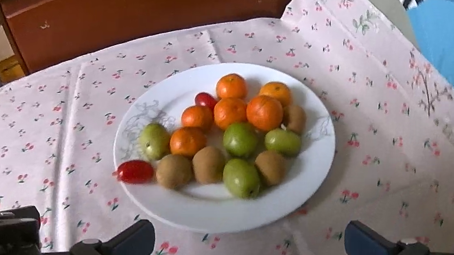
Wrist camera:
Across the image, toward the white plate at (x=197, y=208), which way does the cherry-print cloth at (x=419, y=167) need to go? Left or right? Left.
Pick the tangerine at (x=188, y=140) as your reference: is the orange at (x=265, y=113) to the left or to the right in the frame? Right.
Relative to the photo, should the tangerine be pushed down or up so it arrives at the white plate at (x=197, y=208)? Down.
Vertically in the frame, which direction is the white plate at (x=197, y=208) from the orange at (x=265, y=113): down or up? Down.
Assuming the cherry-print cloth at (x=419, y=167) stays put, should the white plate at (x=197, y=208) be carried down or up in the picture to reach it? Up.
Fingers open to 0.8 inches. Is the orange at (x=265, y=113) narrow enough for them? No.
With the gripper camera view in mind, would the tangerine be narrower than 3 inches? Yes.
